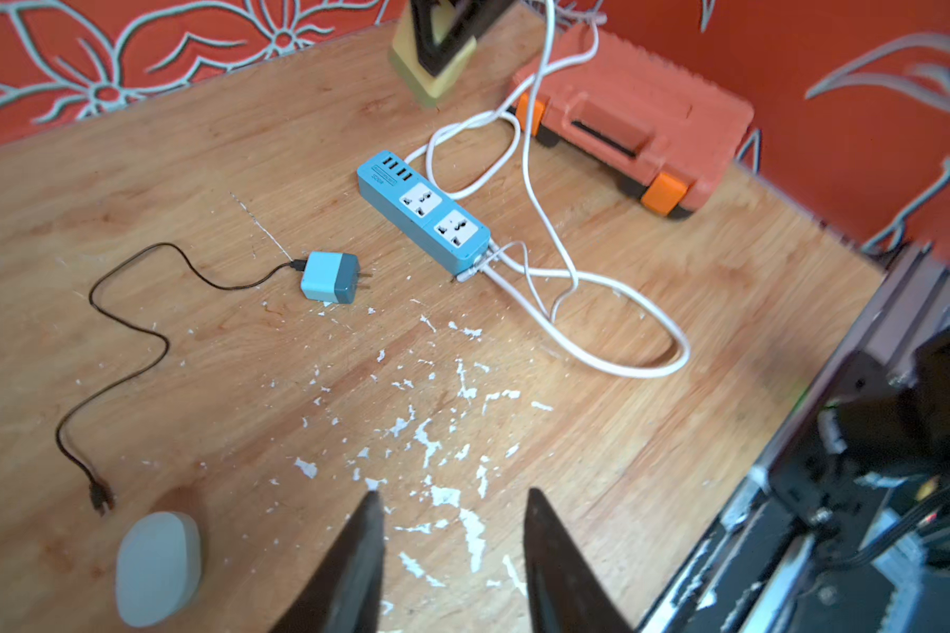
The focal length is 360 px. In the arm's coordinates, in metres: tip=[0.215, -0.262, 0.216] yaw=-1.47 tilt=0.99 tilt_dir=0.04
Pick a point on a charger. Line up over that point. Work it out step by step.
Charger: at (328, 276)
Spot straight below the gripper: (423, 515)
Offset right in the image ≈ -0.095 m
Offset up in the image ≈ 0.181 m
Image right, in the arm's axes = (cos(yaw), sin(yaw)) = (cos(-1.47), sin(-1.47)) = (0.101, -0.995)
Image up, in the arm's axes = (-sin(yaw), cos(yaw)) = (0.995, 0.101)
Move = offset right × image right + offset up × image up = -0.095 × (0.101, -0.995) + 0.181 × (0.995, 0.101) = (0.171, 0.113) m
Goal = tip + move = (0.215, -0.262) + (0.171, 0.113) = (0.386, -0.149) m
Length of the move = √(0.171² + 0.113²) = 0.205 m
Lined up before moving (within 0.02 m)? 0.205 ≥ 0.02, so no
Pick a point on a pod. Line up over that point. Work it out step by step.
Pod: at (157, 564)
Spot straight below the gripper: (423, 515)
Offset right in the image ≈ -0.172 m
Offset up in the image ≈ -0.027 m
Image right, in the arm's axes = (cos(yaw), sin(yaw)) = (cos(-1.47), sin(-1.47)) = (0.101, -0.995)
Image up, in the arm's axes = (-sin(yaw), cos(yaw)) = (0.995, 0.101)
Move = offset right × image right + offset up × image up = -0.172 × (0.101, -0.995) + (-0.027) × (0.995, 0.101) = (-0.044, 0.168) m
Goal = tip + move = (0.215, -0.262) + (-0.044, 0.168) = (0.171, -0.094) m
Length of the move = √((-0.044)² + 0.168²) = 0.174 m
Lined up before moving (within 0.02 m)? 0.174 ≥ 0.02, so no
